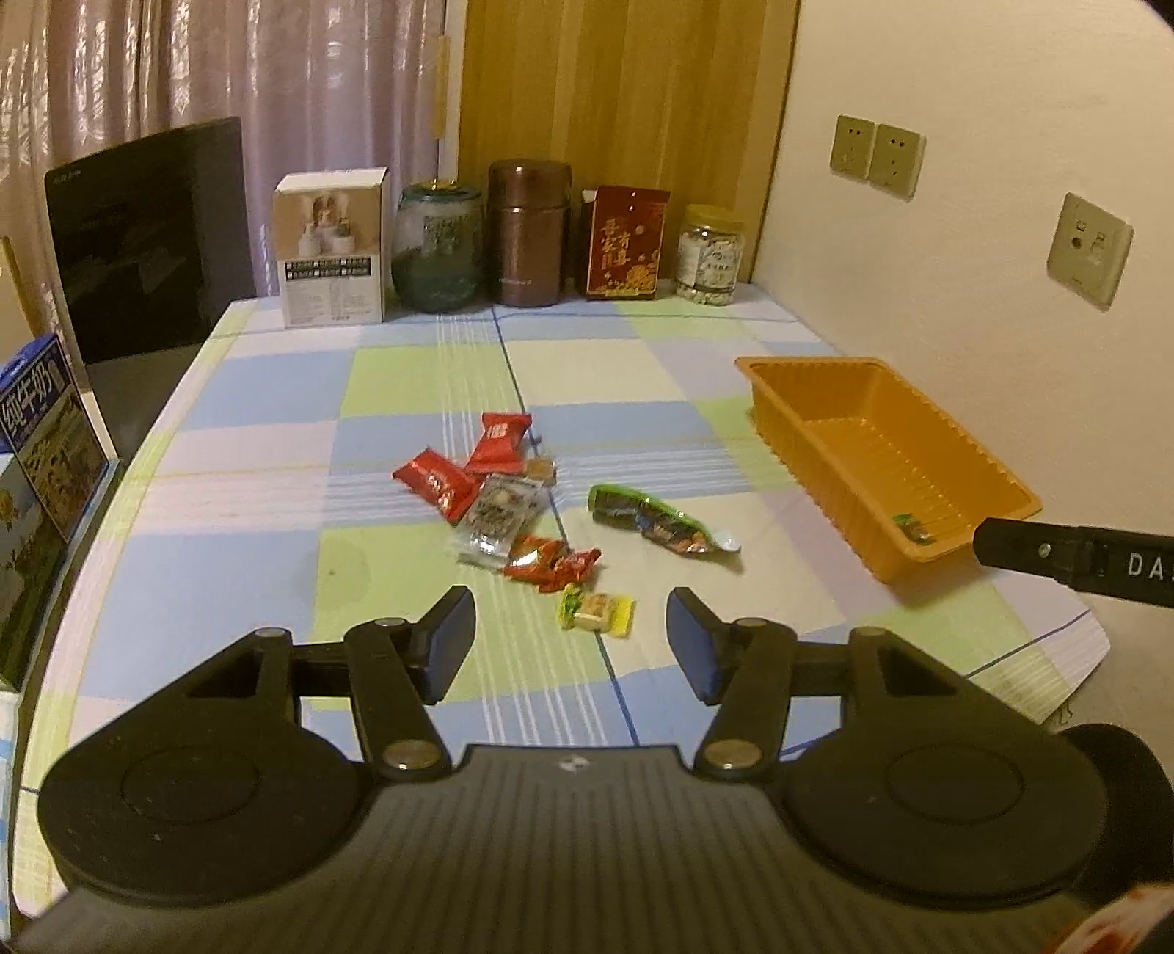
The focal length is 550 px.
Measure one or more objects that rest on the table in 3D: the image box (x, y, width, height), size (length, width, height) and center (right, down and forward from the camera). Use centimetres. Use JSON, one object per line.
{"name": "red snack packet", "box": [503, 535, 98, 58], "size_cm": [5.7, 3.2, 1.6], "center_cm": [-2.2, 5.6, 35.7]}
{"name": "clear plastic snack packet", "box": [453, 475, 92, 96], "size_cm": [7.9, 4.2, 1.7], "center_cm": [-6.1, 3.0, 38.2]}
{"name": "green snack packet", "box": [588, 484, 152, 71], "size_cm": [10.8, 2.3, 3.4], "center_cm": [5.4, 3.3, 38.5]}
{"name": "red snack packet", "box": [392, 448, 89, 76], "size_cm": [6.1, 3.2, 2.7], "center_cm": [-11.1, 0.5, 39.6]}

